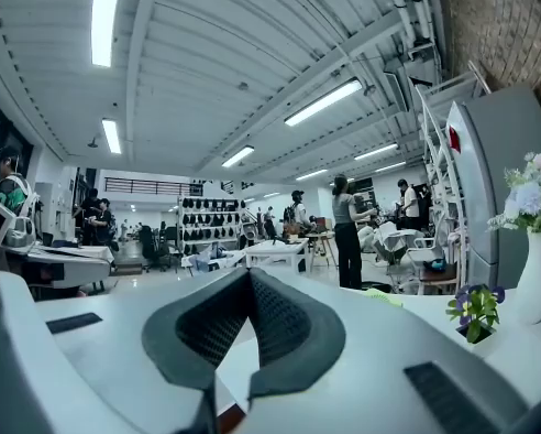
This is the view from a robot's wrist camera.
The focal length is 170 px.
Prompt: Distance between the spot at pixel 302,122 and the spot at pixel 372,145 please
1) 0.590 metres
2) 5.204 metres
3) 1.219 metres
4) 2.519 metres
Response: 4

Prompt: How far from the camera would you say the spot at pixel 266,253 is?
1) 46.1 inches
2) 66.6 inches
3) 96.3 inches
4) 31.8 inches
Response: 2

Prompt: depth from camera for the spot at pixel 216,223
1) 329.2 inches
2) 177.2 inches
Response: 2

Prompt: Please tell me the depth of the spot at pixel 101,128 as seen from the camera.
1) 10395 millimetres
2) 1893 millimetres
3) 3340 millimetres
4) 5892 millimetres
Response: 2

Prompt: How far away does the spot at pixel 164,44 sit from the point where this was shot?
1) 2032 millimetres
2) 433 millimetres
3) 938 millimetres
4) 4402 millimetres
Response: 3

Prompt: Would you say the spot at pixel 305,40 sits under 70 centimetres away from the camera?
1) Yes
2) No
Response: 2

